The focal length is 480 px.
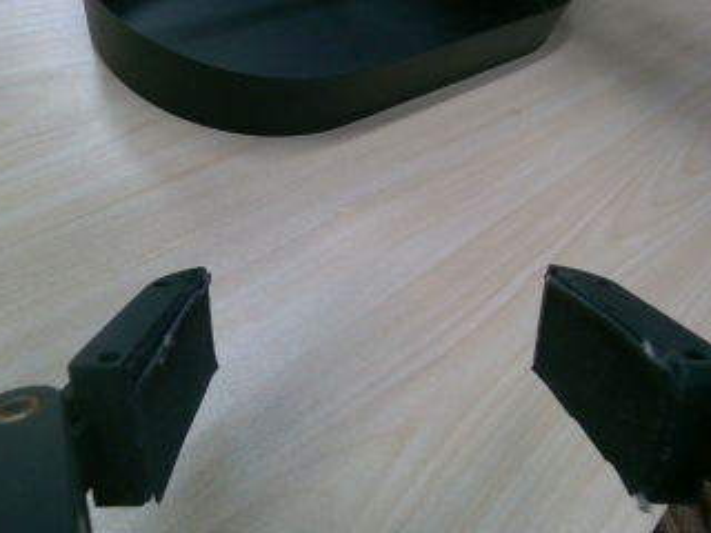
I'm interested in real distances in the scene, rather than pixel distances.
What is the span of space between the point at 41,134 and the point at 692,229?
287mm

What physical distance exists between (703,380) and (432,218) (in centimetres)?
13.6

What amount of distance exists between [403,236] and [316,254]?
0.120 feet

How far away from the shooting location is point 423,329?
0.557 ft

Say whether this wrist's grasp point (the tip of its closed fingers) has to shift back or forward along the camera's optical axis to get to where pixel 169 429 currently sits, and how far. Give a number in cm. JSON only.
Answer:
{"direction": "back", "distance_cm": 3.8}

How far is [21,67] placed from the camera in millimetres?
184

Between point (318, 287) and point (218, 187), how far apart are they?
0.055 meters

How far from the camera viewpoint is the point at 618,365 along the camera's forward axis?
0.258 feet

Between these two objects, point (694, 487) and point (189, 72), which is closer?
point (694, 487)

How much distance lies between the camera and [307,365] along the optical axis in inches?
5.98

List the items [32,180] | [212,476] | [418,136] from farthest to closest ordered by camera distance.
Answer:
[418,136] > [32,180] > [212,476]

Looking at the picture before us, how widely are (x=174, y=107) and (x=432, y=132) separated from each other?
0.115 meters

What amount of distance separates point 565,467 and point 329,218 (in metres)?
0.116

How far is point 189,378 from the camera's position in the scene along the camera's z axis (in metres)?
0.085

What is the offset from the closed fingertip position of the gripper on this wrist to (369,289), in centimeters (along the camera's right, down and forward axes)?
(0.2, 0.1, 5.9)

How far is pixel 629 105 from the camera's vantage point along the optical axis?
11.32 inches

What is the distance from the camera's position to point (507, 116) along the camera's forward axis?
0.821ft

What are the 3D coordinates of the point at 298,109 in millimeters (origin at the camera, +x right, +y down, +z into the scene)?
(-23, -62, 191)

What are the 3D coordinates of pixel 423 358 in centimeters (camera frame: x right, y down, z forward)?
(2.3, 3.1, 16.4)

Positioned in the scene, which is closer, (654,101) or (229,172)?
(229,172)

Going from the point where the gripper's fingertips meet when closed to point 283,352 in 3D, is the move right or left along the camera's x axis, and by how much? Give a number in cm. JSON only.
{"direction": "left", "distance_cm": 2.6}

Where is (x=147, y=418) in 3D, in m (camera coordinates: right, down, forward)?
(-0.030, 0.022, 0.068)

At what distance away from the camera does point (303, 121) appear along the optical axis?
0.649 feet

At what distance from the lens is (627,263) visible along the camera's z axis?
0.215 metres

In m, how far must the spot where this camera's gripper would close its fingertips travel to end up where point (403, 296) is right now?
0.063

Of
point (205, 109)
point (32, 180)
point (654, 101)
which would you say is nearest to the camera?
point (32, 180)

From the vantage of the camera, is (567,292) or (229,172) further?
(229,172)
